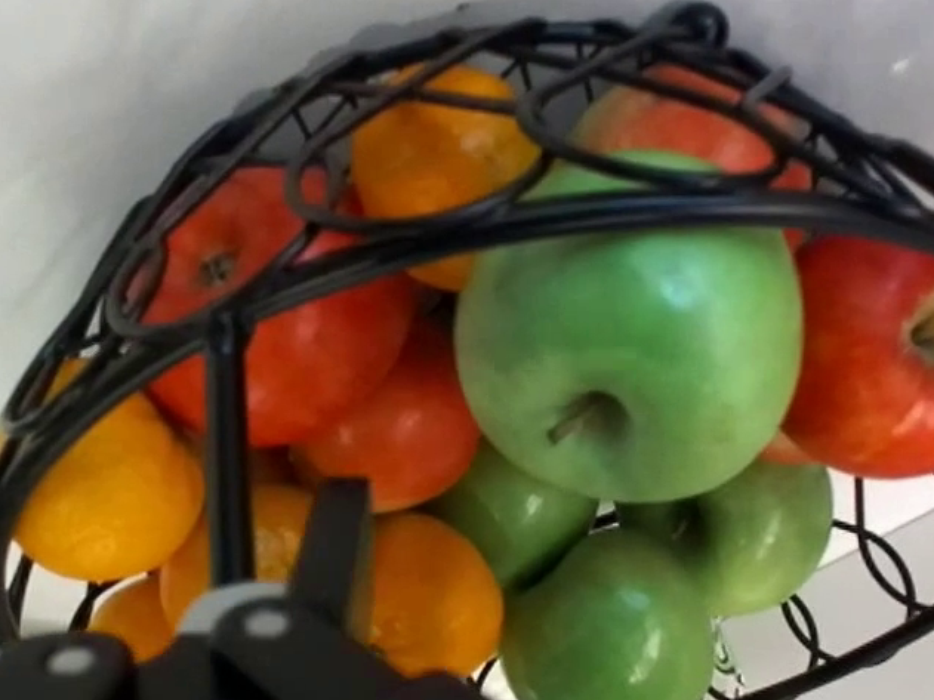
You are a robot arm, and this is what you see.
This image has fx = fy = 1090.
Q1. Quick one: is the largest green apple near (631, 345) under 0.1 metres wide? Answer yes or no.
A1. Yes.

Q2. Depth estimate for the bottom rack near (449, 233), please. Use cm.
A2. I'd estimate 18.8 centimetres.

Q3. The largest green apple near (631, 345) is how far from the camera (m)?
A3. It's about 0.199 metres away.

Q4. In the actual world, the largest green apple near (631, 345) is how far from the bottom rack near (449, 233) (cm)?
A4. I'd say 4.0 centimetres.

